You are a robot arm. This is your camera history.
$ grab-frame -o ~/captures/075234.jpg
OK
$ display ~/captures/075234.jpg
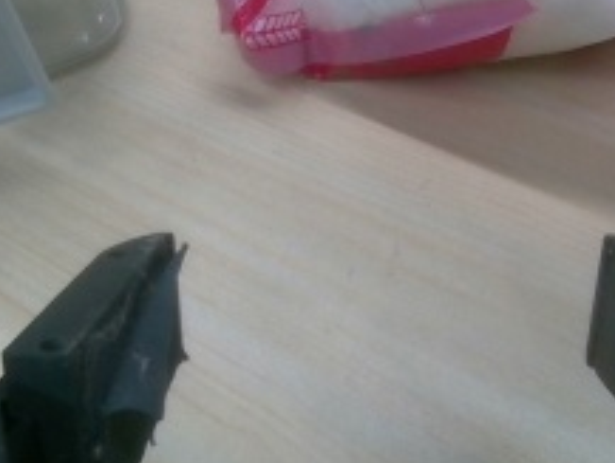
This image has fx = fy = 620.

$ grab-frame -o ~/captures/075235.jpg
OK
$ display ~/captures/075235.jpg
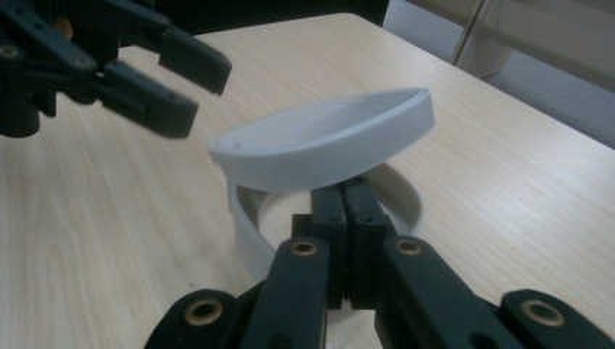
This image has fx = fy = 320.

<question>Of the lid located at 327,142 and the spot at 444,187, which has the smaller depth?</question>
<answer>The lid located at 327,142 sits closer.</answer>
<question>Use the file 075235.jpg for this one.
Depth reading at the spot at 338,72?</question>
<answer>About 17.2 inches from the camera.</answer>
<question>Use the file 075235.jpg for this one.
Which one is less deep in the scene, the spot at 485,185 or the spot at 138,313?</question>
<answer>It's the spot at 138,313.</answer>
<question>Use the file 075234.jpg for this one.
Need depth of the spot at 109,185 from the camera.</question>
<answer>The depth is 6.7 inches.</answer>
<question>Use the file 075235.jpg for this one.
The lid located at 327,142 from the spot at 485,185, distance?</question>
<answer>Looks like 11.0 inches.</answer>
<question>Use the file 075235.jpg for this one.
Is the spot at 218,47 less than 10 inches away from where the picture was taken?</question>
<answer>nope</answer>
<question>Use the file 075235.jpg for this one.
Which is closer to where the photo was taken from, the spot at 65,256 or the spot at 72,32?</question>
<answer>I'd say the spot at 72,32.</answer>
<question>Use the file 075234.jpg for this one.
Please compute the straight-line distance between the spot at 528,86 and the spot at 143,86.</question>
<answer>It comes to 4.6 inches.</answer>
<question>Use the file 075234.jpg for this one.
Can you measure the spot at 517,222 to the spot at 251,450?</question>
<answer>My estimate is 3.4 inches.</answer>
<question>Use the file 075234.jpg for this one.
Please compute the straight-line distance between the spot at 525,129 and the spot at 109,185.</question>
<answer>The distance is about 4.7 inches.</answer>
